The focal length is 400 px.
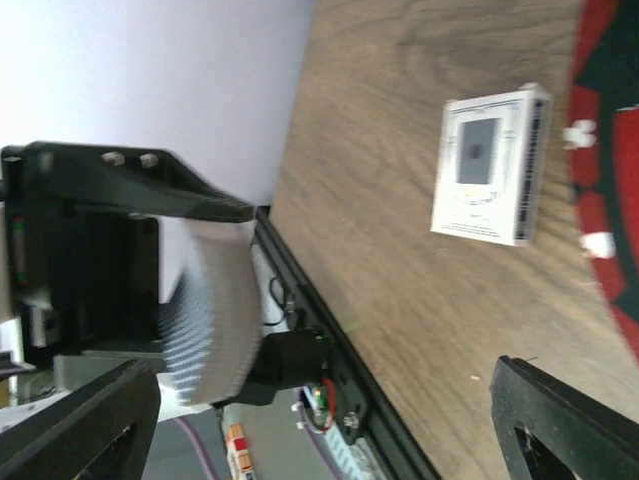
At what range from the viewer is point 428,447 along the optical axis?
0.31 m

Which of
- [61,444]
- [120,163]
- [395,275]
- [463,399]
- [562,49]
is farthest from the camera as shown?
[395,275]

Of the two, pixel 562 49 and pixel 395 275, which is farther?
pixel 395 275

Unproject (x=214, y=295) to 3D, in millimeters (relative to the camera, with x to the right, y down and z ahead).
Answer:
(-34, 18, 126)

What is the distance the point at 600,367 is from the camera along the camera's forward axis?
0.667 feet

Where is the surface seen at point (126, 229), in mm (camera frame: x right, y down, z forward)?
(-94, -5, 192)

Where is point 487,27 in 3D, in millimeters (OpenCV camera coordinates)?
(114, -144, 266)

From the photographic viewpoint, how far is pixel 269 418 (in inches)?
24.55

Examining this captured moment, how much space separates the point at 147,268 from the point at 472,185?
202 mm

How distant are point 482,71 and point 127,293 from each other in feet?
0.86

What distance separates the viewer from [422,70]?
32.2cm

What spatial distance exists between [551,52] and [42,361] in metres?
0.31

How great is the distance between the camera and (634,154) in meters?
0.19

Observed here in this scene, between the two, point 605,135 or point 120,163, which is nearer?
point 120,163

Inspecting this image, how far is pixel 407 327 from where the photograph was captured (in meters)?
0.34

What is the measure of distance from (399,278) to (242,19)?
0.41 m

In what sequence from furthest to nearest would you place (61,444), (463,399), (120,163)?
(463,399)
(120,163)
(61,444)

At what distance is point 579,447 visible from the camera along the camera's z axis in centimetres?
6.4

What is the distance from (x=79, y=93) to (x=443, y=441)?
55.6 centimetres

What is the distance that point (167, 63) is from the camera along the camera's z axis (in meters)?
0.51

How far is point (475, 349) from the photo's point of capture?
0.899 ft

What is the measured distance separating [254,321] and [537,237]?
18.4 cm

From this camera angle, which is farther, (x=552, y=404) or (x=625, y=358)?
(x=625, y=358)
